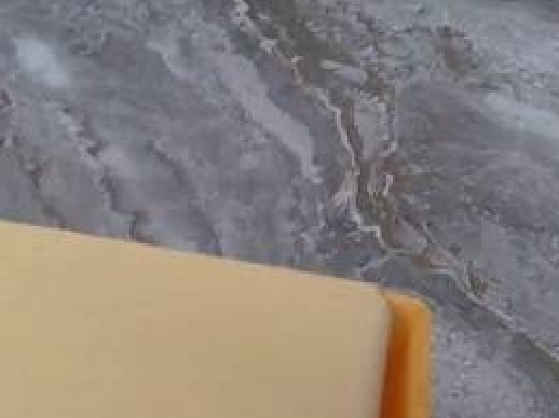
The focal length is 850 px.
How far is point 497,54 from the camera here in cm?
29.7

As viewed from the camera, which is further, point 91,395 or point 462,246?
point 462,246

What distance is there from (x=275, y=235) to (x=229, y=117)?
0.053 metres

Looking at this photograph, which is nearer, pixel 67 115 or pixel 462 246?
pixel 462 246

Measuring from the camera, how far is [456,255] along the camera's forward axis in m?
0.221

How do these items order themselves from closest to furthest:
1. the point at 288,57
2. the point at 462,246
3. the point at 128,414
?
the point at 128,414 → the point at 462,246 → the point at 288,57

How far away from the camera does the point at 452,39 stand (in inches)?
11.89

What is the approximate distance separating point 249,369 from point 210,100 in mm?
211

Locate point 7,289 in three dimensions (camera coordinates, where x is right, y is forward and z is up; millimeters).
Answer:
(-21, 65, -6)

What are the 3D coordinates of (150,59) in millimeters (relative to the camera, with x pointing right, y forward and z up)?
(-42, 282, 48)

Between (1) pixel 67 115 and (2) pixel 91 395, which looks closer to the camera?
(2) pixel 91 395

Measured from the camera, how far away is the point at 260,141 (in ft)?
0.829

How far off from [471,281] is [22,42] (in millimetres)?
167

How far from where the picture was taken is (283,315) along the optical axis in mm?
65

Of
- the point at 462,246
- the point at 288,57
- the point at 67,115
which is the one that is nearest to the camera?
the point at 462,246

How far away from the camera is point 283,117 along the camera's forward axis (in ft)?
0.861

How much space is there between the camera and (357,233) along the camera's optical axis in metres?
0.225

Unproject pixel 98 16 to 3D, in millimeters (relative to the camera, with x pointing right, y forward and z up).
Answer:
(-62, 300, 65)

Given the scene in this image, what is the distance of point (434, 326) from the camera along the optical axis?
0.202m

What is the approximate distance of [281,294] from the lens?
0.066m

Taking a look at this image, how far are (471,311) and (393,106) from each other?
8.6 cm

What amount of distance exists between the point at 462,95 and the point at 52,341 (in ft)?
0.764
